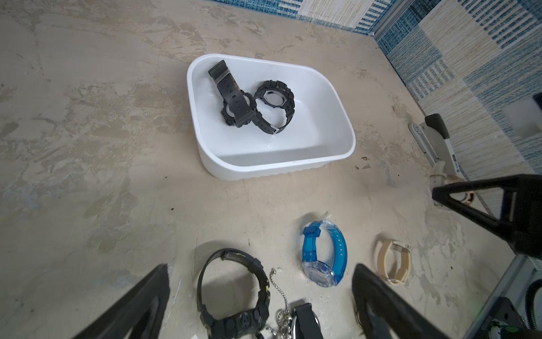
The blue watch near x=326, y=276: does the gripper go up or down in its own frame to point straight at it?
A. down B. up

A

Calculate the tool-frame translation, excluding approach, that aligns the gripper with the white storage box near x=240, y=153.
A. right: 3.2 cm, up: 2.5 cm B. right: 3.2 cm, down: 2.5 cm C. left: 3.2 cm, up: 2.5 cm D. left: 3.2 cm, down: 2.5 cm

D

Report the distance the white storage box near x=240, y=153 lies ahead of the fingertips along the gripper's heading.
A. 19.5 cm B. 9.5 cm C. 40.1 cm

A

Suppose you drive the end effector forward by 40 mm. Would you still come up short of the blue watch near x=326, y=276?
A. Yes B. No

A

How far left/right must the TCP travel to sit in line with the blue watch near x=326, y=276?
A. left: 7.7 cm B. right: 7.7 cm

B

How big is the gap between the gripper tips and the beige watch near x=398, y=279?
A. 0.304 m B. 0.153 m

A

